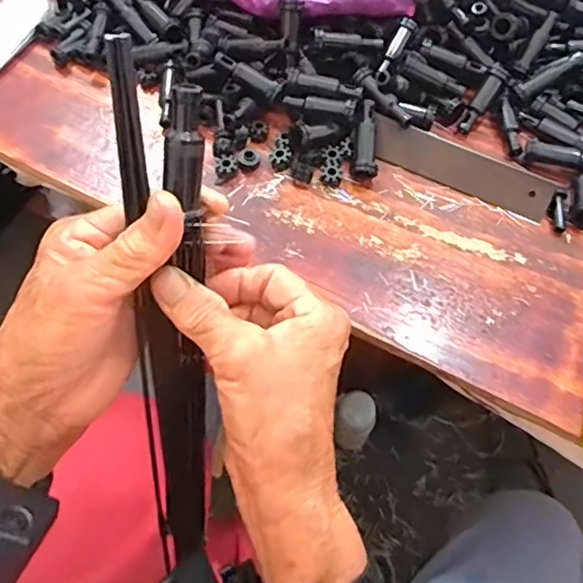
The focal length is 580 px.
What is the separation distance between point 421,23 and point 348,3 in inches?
3.16

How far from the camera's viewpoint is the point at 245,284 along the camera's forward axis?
0.318 metres

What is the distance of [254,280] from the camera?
318mm

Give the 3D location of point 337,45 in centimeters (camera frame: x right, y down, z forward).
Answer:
(4.1, -22.2, 48.8)

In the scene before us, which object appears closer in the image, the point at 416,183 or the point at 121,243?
the point at 121,243

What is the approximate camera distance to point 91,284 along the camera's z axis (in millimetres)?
260

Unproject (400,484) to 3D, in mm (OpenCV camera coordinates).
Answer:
(199, 327, 1107)

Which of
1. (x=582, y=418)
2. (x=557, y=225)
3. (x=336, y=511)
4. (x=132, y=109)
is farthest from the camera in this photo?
(x=557, y=225)

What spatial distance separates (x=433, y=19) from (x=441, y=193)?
0.590 ft

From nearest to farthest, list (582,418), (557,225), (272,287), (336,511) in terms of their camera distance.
(336,511), (272,287), (582,418), (557,225)

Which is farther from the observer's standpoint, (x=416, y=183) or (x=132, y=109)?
(x=416, y=183)

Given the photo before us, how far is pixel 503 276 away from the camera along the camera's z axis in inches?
17.76

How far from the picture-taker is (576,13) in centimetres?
51.8

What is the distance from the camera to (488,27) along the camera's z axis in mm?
505

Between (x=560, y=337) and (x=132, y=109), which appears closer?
(x=132, y=109)

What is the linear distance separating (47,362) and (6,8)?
441 mm

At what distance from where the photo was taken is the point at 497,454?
1.117m

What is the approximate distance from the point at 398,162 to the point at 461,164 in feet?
0.175

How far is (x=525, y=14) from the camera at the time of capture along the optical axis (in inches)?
20.17

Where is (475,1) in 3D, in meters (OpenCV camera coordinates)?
(0.174, -0.273, 0.498)

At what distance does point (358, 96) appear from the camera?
477 millimetres

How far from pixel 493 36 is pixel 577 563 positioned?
1.621 feet

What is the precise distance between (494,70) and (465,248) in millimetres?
179
